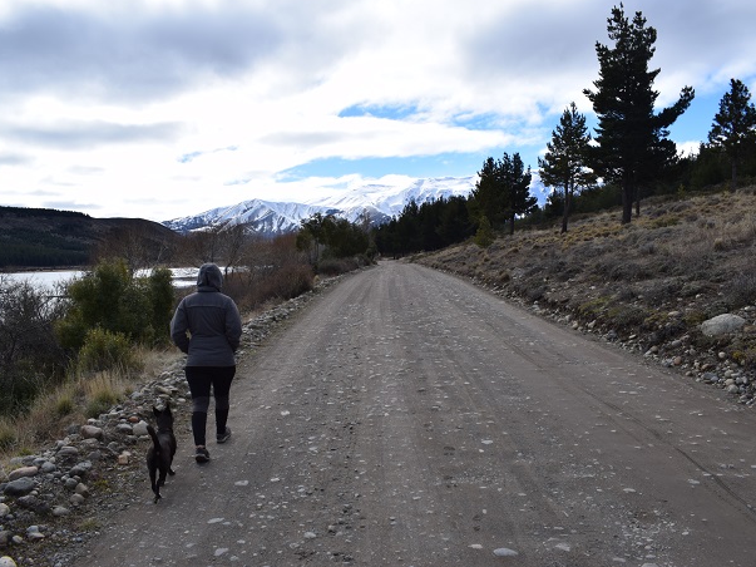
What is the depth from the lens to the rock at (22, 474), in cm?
512.9
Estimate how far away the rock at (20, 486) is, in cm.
483.6
